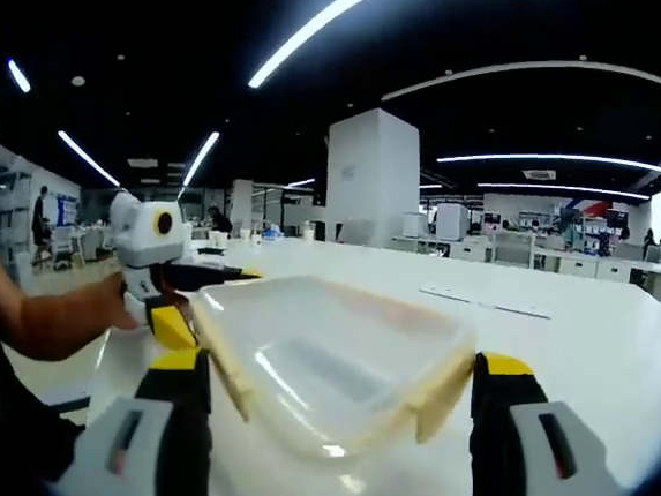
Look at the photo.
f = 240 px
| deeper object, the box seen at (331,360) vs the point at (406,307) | the box seen at (331,360) |
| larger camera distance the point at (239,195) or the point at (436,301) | the point at (239,195) |
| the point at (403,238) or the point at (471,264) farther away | the point at (403,238) |
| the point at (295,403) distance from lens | 6.3 in |
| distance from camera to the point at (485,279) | 23.1 in |
